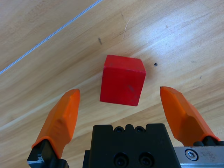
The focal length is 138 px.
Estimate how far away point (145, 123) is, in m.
0.206
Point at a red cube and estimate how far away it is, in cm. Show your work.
Position in the image: (122, 80)
Opposite edges: (102, 77), (143, 83)
Span in the image = √((143 − 102)² + (83 − 77)²) = 41 px
Physical span ≈ 3.9 cm
Depth = focal length × physical span ÷ span in the image = 138 × 3.9 ÷ 41 = 13.1 cm
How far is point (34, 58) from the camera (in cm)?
16.8
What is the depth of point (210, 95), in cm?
17.8
